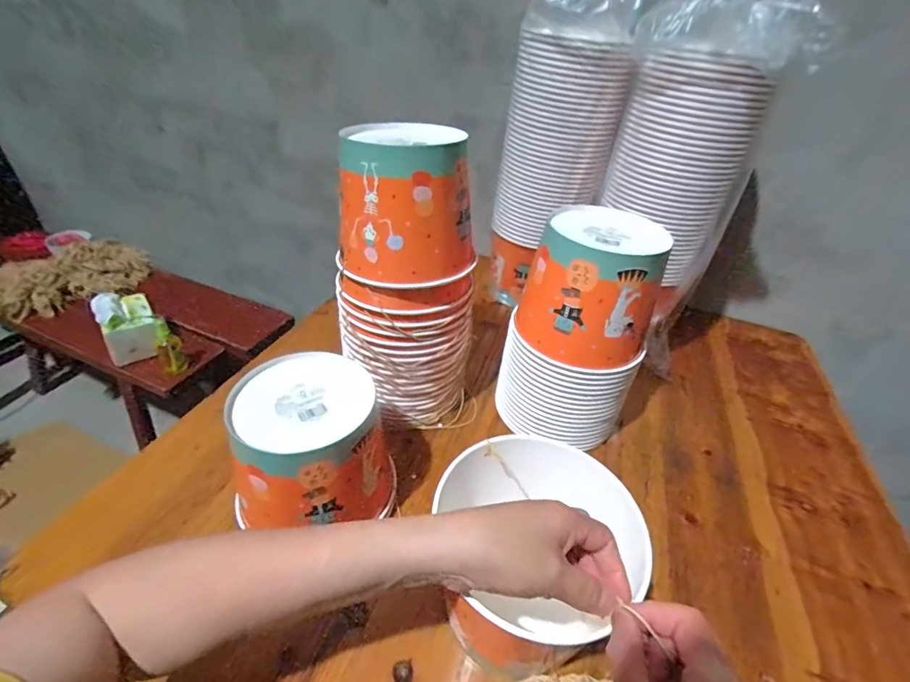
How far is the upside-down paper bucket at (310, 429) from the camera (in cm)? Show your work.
Opposite edges: (310, 352), (310, 525)
Actual size ≈ 17.3 cm
Apparent size = 525 - 352 = 173 px
Focal length ≈ 440 px
Distance from the camera = focal length * actual size / apparent size = 440 * 17.3 / 173 = 44.0 cm
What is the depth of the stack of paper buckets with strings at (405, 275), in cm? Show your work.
Opposite edges: (405, 122), (405, 426)
Actual size ≈ 35.6 cm
Apparent size = 426 - 122 = 304 px
Distance from the camera = focal length * actual size / apparent size = 440 * 35.6 / 304 = 51.5 cm
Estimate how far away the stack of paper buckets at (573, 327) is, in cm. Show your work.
Opposite edges: (613, 208), (553, 440)
Actual size ≈ 29.9 cm
Apparent size = sqrt((613 - 553)^2 + (440 - 208)^2) = 240 px
Distance from the camera = focal length * actual size / apparent size = 440 * 29.9 / 240 = 54.8 cm
